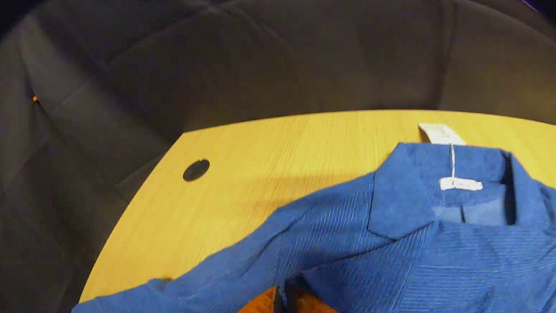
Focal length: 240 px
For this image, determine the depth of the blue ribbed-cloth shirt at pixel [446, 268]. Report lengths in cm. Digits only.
12.7
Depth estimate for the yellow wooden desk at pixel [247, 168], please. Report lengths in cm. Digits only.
33.8
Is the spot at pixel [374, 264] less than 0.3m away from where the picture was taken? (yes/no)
yes
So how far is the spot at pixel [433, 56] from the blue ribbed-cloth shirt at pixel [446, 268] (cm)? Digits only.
33.6
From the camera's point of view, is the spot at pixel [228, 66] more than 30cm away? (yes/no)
yes
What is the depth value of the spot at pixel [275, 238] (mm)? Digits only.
213
